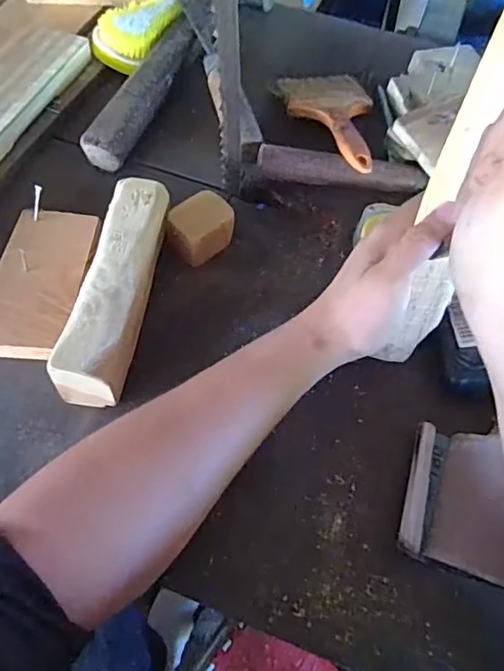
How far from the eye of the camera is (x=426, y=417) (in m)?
0.384

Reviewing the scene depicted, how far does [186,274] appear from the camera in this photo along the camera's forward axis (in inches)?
17.39

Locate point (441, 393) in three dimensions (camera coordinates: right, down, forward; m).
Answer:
(0.138, 0.042, 0.387)

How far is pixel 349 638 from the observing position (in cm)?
31.5

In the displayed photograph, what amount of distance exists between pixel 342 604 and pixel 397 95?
1.581 feet

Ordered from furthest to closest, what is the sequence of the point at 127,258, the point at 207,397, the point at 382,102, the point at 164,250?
the point at 382,102 > the point at 164,250 > the point at 127,258 > the point at 207,397

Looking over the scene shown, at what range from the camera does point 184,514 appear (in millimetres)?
302

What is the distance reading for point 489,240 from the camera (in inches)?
8.34

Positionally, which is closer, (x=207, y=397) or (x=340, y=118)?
(x=207, y=397)

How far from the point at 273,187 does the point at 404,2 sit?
55.4 centimetres

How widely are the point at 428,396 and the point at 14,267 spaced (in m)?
0.331

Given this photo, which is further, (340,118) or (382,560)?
(340,118)

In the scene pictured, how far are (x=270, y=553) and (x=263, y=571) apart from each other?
0.012m

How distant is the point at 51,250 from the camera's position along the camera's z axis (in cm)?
42.7

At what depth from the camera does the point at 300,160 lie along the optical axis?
0.479 metres

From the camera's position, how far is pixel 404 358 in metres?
0.396

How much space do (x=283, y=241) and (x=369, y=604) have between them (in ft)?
0.958

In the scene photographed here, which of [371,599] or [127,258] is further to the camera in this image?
[127,258]

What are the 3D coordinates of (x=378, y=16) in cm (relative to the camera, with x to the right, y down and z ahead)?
(20.3, -51.1, 85.1)

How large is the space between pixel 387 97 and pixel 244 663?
2.542 feet

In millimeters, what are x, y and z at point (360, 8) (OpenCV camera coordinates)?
(173, -526, 852)

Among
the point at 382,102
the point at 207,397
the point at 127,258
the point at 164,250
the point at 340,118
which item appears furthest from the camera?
the point at 382,102

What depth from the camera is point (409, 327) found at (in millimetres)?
381
